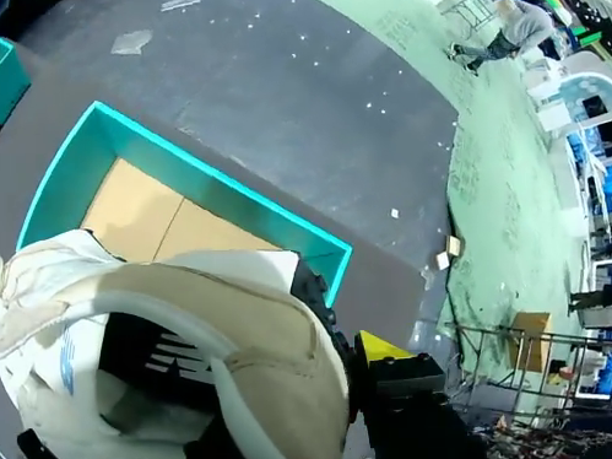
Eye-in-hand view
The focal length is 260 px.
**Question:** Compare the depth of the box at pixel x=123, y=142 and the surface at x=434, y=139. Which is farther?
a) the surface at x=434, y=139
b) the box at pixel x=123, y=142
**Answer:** a)

